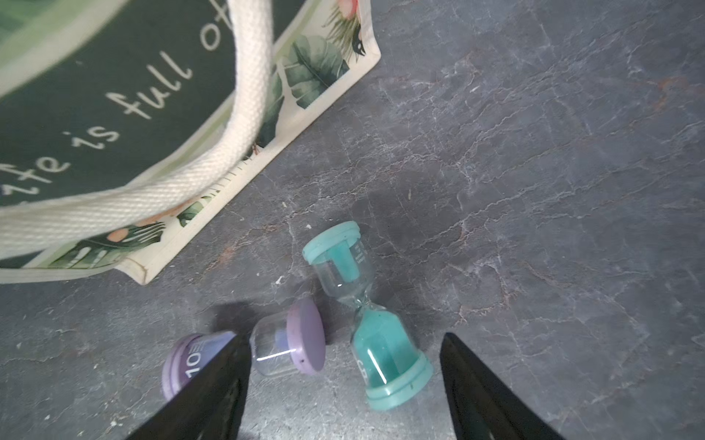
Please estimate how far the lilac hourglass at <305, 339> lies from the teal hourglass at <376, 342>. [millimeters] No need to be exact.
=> 43 mm
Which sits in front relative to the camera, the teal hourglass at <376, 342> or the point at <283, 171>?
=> The teal hourglass at <376, 342>
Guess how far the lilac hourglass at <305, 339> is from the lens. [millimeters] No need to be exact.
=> 150 mm
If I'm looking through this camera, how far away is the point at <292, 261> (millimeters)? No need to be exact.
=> 202 mm
